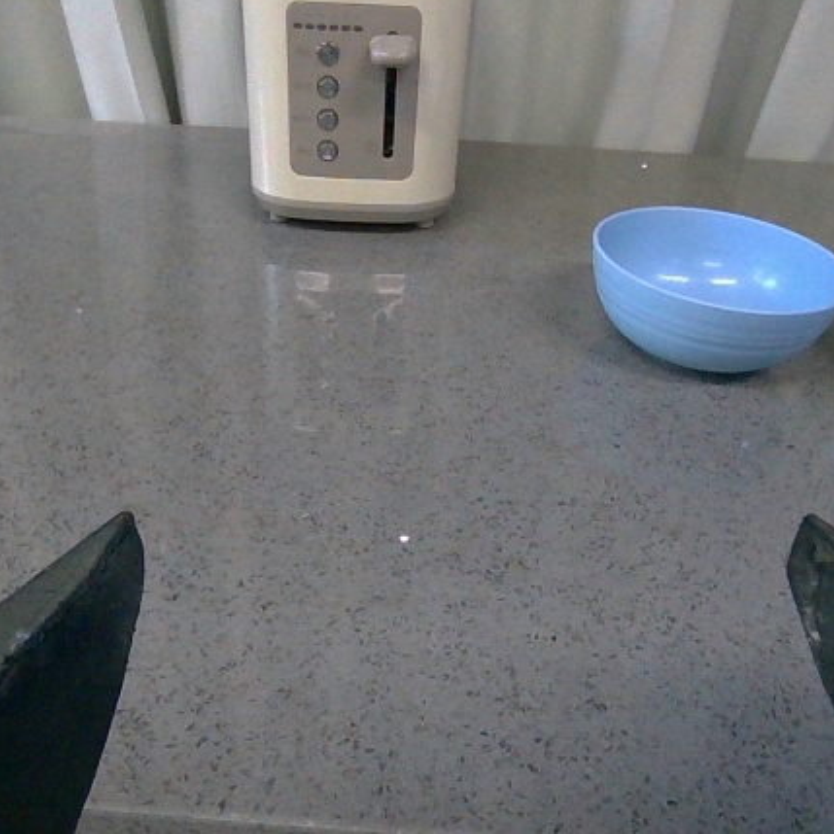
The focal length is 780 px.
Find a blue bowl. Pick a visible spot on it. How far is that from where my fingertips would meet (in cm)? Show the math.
Where the fingertips would meet: pixel (454, 542), depth ~ 10.2 cm
Blue bowl: pixel (751, 317), depth ~ 35.9 cm
Ahead = object depth - fingertip depth = 35.9 - 10.2 = 25.7 cm
Right of the fingertips ~ 16.1 cm
Down from the fingertips ~ -5.0 cm
Distance = sqrt(ahead**2 + right**2 + down**2) = sqrt(25.7**2 + 16.1**2 + (-5.0)**2) = 30.7 cm
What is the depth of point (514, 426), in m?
0.37
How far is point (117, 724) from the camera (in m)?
0.23
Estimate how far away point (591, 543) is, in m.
0.31
